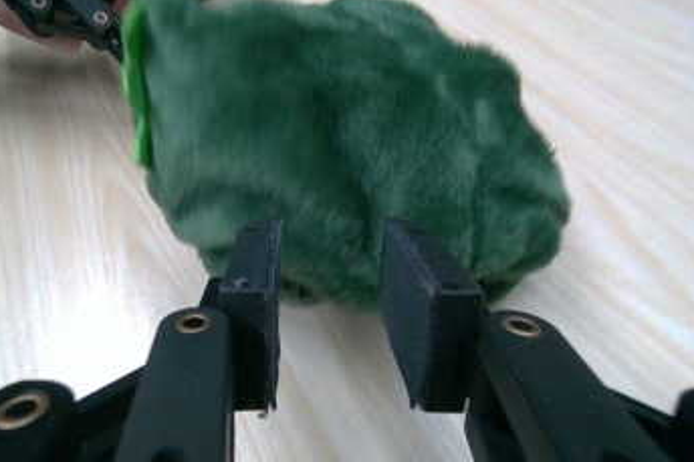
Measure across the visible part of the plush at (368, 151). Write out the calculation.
Actual span ≈ 14.2 cm
Endpoints: (137, 137), (557, 163)
Span in the image = √((557 - 137)² + (163 - 137)²) = 421 px
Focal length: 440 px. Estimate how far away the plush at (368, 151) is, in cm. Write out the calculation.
Depth = focal length · actual span / span in the image = 440 · 14.2 / 421 = 14.8 cm
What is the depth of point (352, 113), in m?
0.14
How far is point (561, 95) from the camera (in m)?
0.22
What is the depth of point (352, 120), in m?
0.14
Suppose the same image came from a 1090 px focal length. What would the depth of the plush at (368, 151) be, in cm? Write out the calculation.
Depth = focal length · actual span / span in the image = 1090 · 14.2 / 421 = 36.8 cm
